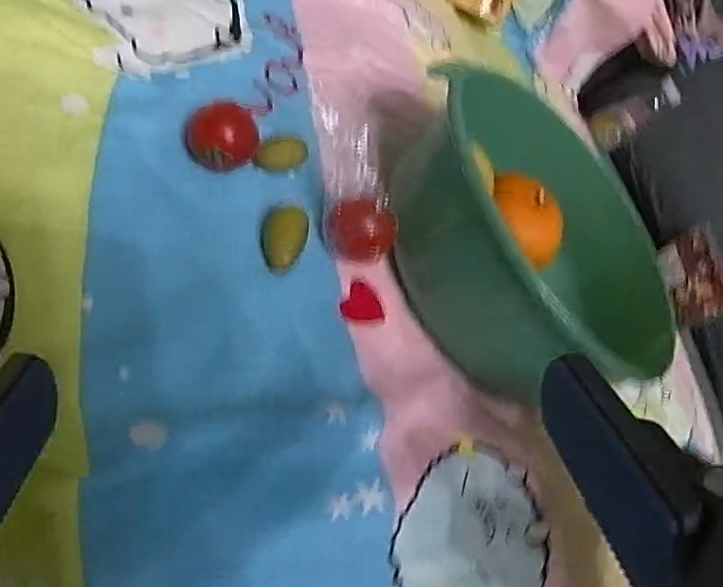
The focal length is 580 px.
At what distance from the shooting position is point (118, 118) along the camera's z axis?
216mm

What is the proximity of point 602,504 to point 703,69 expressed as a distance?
1.00 metres

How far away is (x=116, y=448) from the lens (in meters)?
0.16

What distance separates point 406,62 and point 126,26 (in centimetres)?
24.1

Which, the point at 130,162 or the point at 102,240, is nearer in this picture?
the point at 102,240

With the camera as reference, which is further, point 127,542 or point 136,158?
point 136,158

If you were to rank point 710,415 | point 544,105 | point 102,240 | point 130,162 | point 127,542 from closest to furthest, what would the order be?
point 127,542
point 102,240
point 130,162
point 544,105
point 710,415

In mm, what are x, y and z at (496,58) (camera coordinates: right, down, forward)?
(154, -255, 596)

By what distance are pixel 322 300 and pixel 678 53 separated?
2.713ft

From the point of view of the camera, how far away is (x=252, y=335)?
0.722 feet

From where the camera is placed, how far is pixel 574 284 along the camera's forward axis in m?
0.40

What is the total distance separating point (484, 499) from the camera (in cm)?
25.9

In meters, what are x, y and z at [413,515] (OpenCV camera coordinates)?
(0.022, 0.091, 0.226)

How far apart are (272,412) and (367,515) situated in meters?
0.05

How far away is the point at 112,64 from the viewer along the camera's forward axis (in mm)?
224

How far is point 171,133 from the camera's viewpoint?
0.23m

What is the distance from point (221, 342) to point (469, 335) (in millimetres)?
114

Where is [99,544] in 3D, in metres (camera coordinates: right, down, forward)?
(-0.072, 0.075, 0.144)

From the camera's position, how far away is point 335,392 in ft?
0.76

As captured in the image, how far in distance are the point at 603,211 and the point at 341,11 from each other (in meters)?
0.24

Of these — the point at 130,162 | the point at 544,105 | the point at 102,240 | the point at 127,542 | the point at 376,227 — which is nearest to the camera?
the point at 127,542

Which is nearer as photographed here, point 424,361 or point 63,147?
point 63,147

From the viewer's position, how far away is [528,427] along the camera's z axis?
310mm
